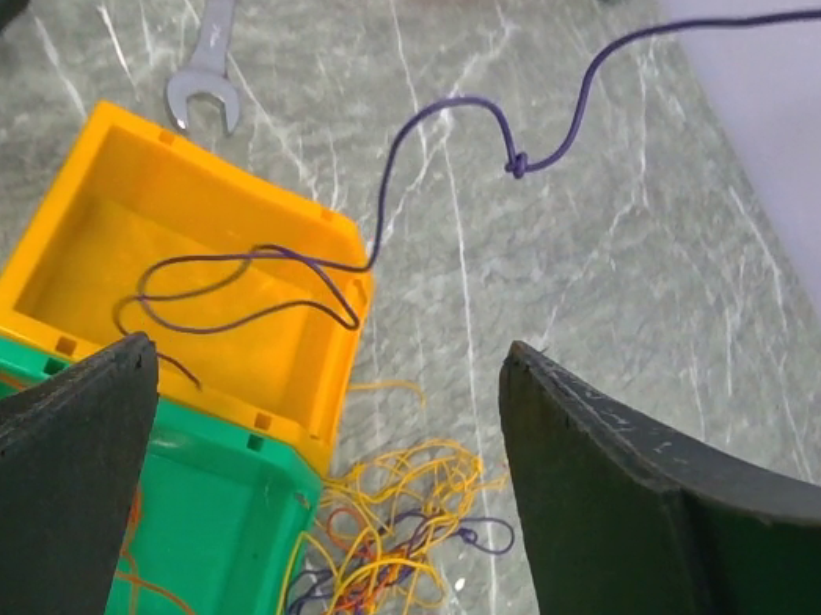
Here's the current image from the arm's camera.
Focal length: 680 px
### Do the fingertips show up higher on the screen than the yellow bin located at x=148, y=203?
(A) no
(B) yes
A

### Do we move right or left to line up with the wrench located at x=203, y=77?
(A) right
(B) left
B

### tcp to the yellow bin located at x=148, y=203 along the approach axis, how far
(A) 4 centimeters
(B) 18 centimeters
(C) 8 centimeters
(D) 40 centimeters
B

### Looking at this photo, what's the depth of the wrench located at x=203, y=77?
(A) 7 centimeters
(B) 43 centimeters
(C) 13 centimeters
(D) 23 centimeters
B

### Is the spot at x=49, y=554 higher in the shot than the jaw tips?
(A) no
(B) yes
A

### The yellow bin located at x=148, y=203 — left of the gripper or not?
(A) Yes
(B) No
A

